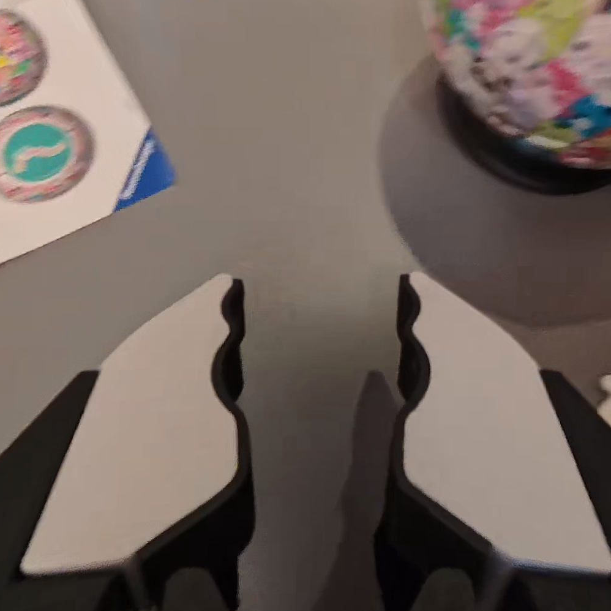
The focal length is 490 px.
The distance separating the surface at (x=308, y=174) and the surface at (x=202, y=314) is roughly 11.2 centimeters.
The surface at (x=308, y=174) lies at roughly 20.3 centimeters from the camera.
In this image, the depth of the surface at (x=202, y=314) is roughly 10.9 centimeters.
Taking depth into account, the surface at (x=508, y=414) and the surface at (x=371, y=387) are 9.7 centimeters apart.
